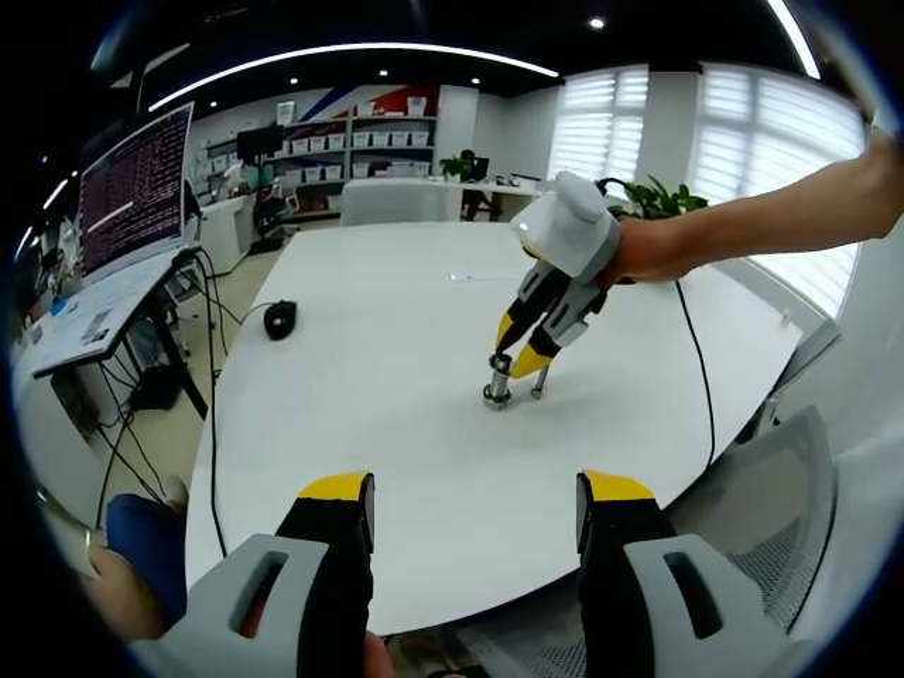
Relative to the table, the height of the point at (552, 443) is 0.0 in.
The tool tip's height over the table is 6.0 in.
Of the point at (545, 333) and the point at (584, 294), the point at (545, 333) is lower.
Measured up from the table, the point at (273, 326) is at 0.9 in.
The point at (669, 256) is 8.9 in above the table.
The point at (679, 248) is 9.2 in above the table.
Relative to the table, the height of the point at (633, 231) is 9.2 in.
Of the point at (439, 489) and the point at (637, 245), the point at (439, 489) is lower.
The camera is 10.5 in above the table.
